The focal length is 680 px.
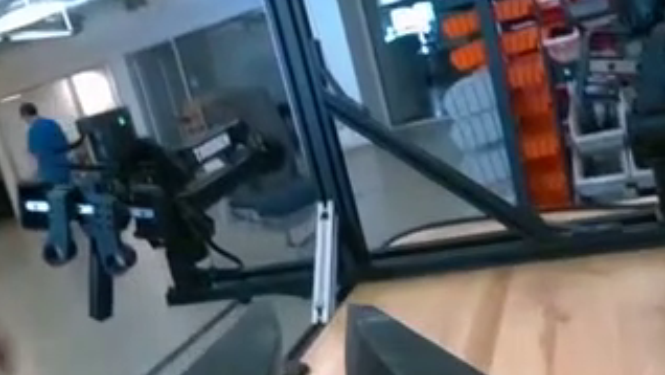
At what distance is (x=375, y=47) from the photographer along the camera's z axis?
463.8 centimetres

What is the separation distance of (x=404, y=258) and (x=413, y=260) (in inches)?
0.68

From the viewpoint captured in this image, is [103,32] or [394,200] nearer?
[394,200]

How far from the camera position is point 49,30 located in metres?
4.69

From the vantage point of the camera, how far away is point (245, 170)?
75.3 centimetres

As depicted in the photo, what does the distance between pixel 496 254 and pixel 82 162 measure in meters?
0.47

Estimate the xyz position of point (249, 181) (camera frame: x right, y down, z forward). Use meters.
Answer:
(-0.096, -0.007, 0.763)

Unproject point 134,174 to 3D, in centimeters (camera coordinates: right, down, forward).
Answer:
(-22.6, -1.4, 74.8)

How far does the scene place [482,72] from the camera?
281.6 cm

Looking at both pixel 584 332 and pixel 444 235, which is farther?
pixel 444 235

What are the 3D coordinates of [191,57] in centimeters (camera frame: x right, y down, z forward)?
(-102.0, -92.6, 478.4)

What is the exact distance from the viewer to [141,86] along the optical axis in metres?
4.78

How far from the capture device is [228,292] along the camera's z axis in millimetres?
874

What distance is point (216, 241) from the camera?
0.91 meters

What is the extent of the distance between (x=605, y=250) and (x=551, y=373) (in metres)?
0.25

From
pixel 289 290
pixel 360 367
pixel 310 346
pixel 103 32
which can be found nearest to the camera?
pixel 360 367

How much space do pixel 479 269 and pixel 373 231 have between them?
0.566ft

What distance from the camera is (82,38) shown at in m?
4.72

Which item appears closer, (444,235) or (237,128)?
(237,128)

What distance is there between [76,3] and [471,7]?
311.1 centimetres

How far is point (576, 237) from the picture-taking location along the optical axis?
0.74m

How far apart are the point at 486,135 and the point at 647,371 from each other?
2417 millimetres

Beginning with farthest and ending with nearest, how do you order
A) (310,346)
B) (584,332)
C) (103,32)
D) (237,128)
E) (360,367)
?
(103,32)
(237,128)
(310,346)
(584,332)
(360,367)
